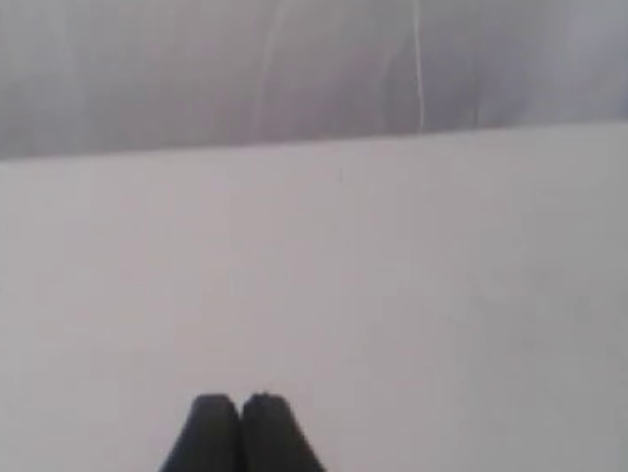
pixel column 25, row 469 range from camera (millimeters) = 352
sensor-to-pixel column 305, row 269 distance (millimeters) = 466
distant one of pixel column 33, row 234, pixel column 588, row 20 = pixel column 588, row 20
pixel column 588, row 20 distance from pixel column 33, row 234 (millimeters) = 400
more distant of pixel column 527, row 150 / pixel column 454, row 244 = pixel column 527, row 150
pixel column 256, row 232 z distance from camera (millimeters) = 499
